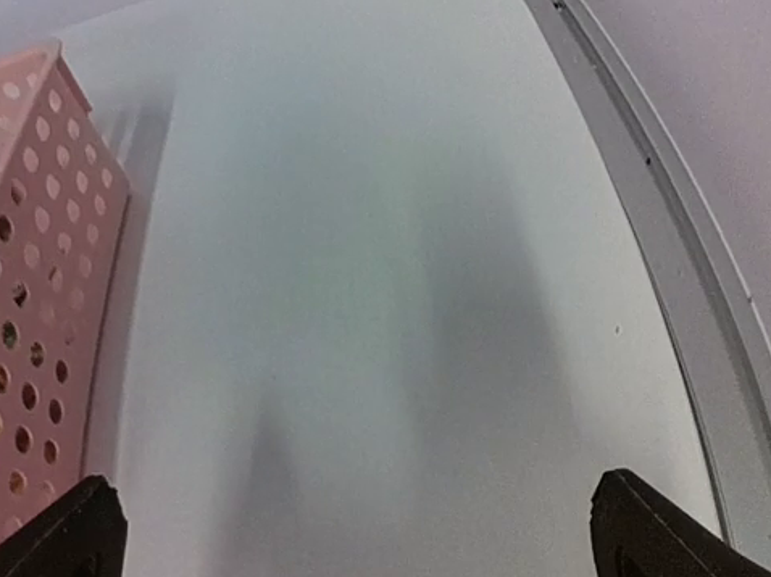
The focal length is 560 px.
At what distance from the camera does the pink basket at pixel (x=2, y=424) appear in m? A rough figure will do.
0.14 meters
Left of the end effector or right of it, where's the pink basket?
left
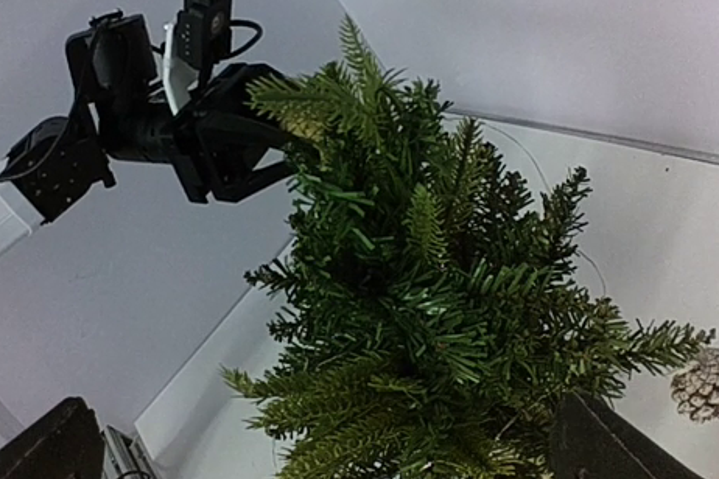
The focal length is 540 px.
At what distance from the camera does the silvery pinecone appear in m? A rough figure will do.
0.22 meters
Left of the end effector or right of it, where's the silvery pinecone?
right
